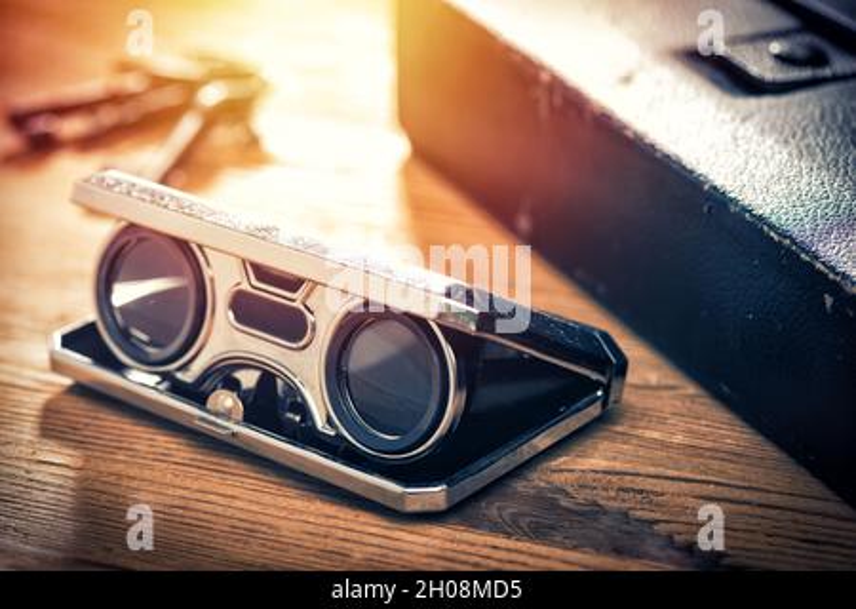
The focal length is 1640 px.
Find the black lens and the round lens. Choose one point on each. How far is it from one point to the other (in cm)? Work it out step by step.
Black lens: pixel (389, 381), depth: about 31.8 cm
Round lens: pixel (151, 295), depth: about 34.2 cm
Difference in the image plane: about 5.3 cm
Depth difference = 34.2 - 31.8 = 2.4 cm
Straight-line distance = sqrt(difference in the image plane^2 + depth difference^2) = sqrt(5.3^2 + 2.4^2) = 5.8 cm
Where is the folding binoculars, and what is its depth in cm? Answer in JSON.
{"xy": [326, 349], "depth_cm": 31.8}
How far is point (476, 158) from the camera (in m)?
0.434
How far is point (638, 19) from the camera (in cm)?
40.2
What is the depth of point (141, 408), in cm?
34.2
